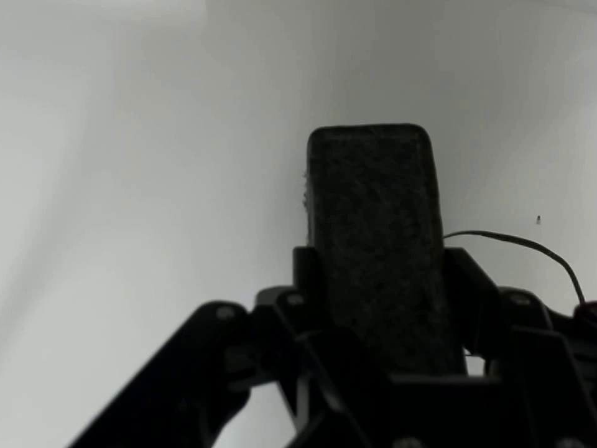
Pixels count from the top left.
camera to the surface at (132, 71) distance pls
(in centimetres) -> It's roughly 34.2 cm from the lens.
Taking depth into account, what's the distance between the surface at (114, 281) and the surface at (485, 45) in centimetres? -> About 33.9 cm apart.
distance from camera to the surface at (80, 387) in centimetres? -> Close to 26.6 cm.
